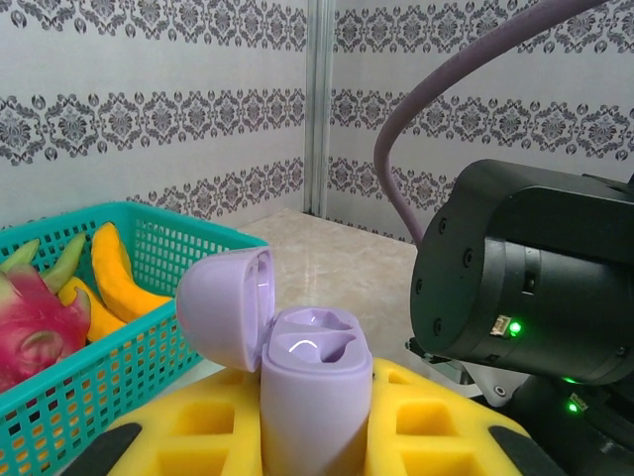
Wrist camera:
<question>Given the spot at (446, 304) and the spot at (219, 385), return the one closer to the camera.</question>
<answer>spot at (219, 385)</answer>
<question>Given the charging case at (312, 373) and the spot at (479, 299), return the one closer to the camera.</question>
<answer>charging case at (312, 373)</answer>
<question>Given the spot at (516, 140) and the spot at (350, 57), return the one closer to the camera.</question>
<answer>spot at (516, 140)</answer>
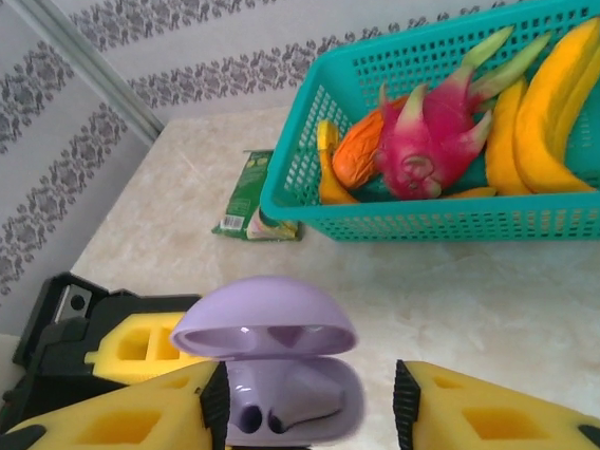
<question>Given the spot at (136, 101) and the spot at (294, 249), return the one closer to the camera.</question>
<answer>spot at (294, 249)</answer>
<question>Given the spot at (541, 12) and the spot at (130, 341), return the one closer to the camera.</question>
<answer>spot at (130, 341)</answer>
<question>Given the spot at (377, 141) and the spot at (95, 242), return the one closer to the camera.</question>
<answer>spot at (377, 141)</answer>
